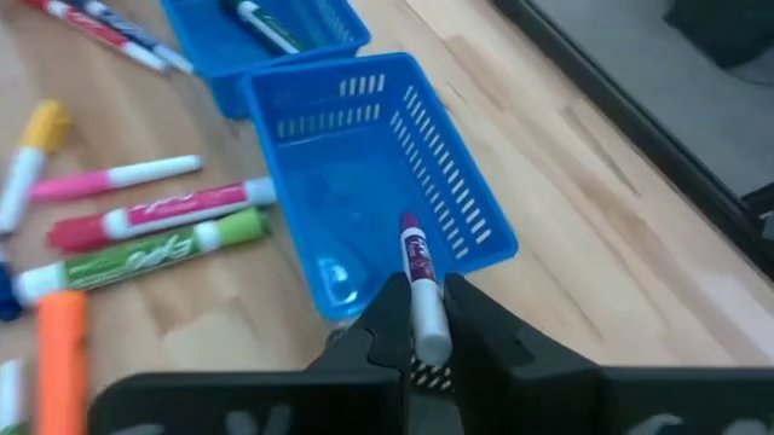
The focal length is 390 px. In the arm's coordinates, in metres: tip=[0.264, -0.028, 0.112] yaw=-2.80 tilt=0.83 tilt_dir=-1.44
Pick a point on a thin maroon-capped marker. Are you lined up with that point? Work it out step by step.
Thin maroon-capped marker: at (416, 283)
Going straight down, the gripper lands at: (354, 350)
Gap right in the picture ≈ -0.006 m, ignoring height (the point only appears right of the landing spot because of the viewpoint)
Gap up in the picture ≈ -0.001 m
Picture right, in the arm's axes = (cos(yaw), sin(yaw)) = (cos(-2.80), sin(-2.80)) = (-0.942, -0.335)
Picture up, in the arm's axes = (-sin(yaw), cos(yaw)) = (0.335, -0.942)
Move = gap right × picture right + gap up × picture up = -0.006 × (-0.942, -0.335) + (-0.001) × (0.335, -0.942) = (0.005, 0.003) m
Goal = tip + move = (0.264, -0.028) + (0.005, 0.003) = (0.269, -0.025) m
Length of the move = √(0.005² + 0.003²) = 0.006 m
Lined up (within 0.02 m)? 0.006 < 0.02, so yes
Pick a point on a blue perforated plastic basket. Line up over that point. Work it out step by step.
Blue perforated plastic basket: at (466, 236)
Going straight down, the gripper lands at: (354, 350)
Gap right in the picture ≈ 0.065 m
Gap up in the picture ≈ 0.068 m
Picture right, in the arm's axes = (cos(yaw), sin(yaw)) = (cos(-2.80), sin(-2.80)) = (-0.942, -0.335)
Picture up, in the arm's axes = (-sin(yaw), cos(yaw)) = (0.335, -0.942)
Move = gap right × picture right + gap up × picture up = 0.065 × (-0.942, -0.335) + 0.068 × (0.335, -0.942) = (-0.038, -0.086) m
Goal = tip + move = (0.264, -0.028) + (-0.038, -0.086) = (0.226, -0.114) m
Length of the move = √((-0.038)² + (-0.086)²) = 0.094 m
Already lined up (within 0.02 m)? 0.094 ≥ 0.02, so no
